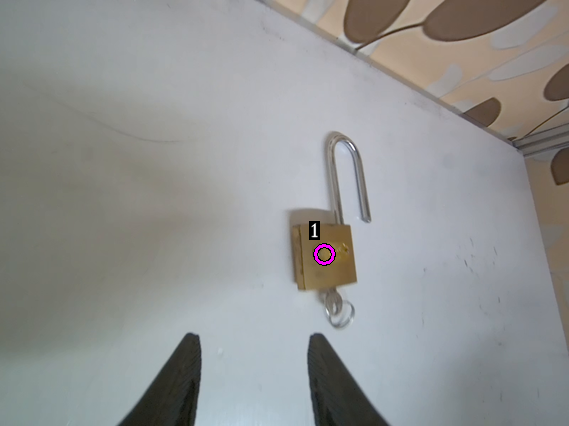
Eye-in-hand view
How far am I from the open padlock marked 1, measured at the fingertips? Roughly 10.3 centimeters
